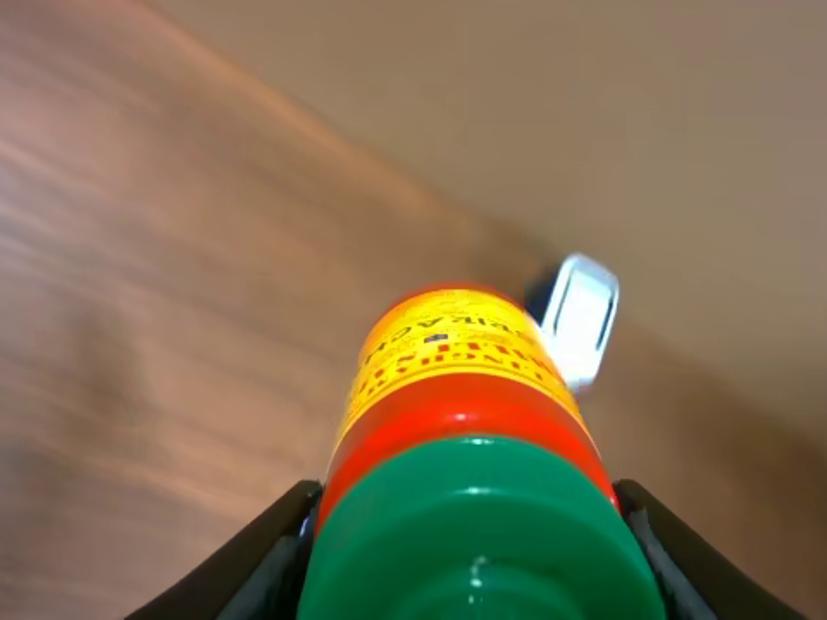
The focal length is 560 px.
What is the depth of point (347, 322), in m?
0.531
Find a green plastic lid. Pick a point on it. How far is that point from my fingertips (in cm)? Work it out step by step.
Where the fingertips would meet: pixel (464, 509), depth ≈ 9.5 cm
Green plastic lid: pixel (474, 533), depth ≈ 6.3 cm
Ahead = object depth − fingertip depth = 6.3 − 9.5 = -3.2 cm
Right of the fingertips ≈ 0.1 cm
Down from the fingertips ≈ -0.9 cm
Straight-line distance = √(ahead² + right² + down²) = √((-3.2)² + 0.1² + (-0.9)²) = 3.3 cm
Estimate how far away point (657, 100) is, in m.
0.476
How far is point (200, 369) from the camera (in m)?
0.446
